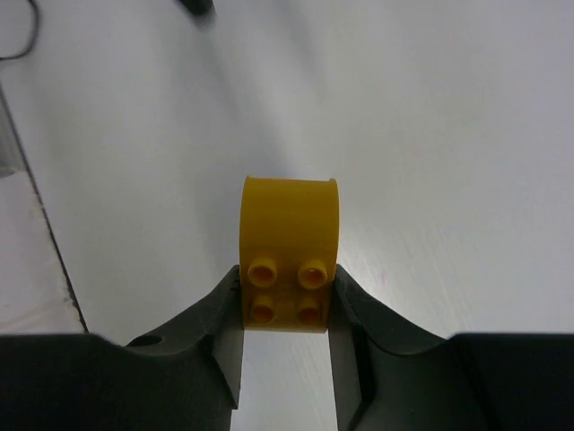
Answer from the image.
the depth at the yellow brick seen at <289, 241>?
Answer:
115 millimetres.
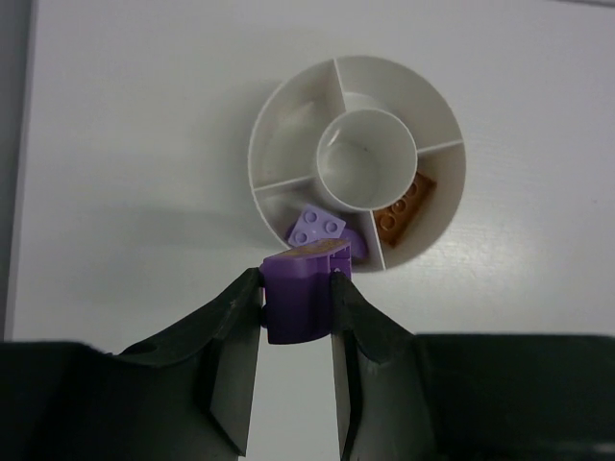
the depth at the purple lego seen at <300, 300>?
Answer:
129 millimetres.
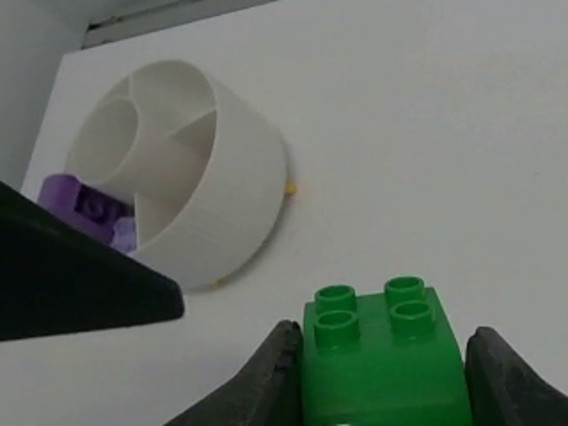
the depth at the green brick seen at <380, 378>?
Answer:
124 millimetres.
